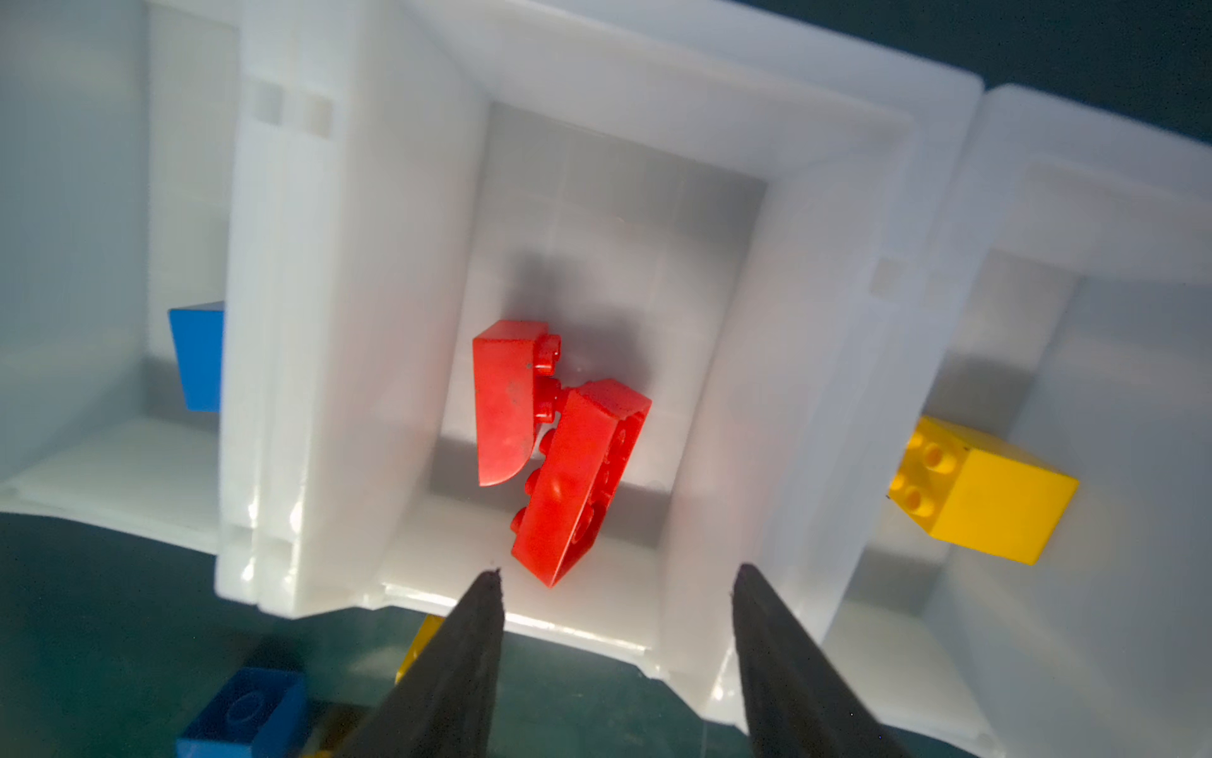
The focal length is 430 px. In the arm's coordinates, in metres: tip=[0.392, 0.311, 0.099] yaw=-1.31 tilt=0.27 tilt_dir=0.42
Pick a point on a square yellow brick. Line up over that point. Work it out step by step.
Square yellow brick: at (986, 498)
Where the gripper would land: (609, 481)
Offset right in the image ≈ 0.123 m
Offset up in the image ≈ -0.003 m
Image right, in the arm's axes = (cos(yaw), sin(yaw)) = (cos(-1.31), sin(-1.31)) = (0.258, -0.966)
Image up, in the arm's axes = (-sin(yaw), cos(yaw)) = (0.966, 0.258)
Move = offset right * image right + offset up * image up = 0.123 * (0.258, -0.966) + (-0.003) * (0.966, 0.258) = (0.029, -0.120) m
New position = tip + move = (0.392, 0.311) + (0.029, -0.120) = (0.421, 0.191) m
Distance to move = sqrt(0.029^2 + (-0.120)^2) = 0.123 m
Already lined up (within 0.02 m)? 0.123 >= 0.02, so no
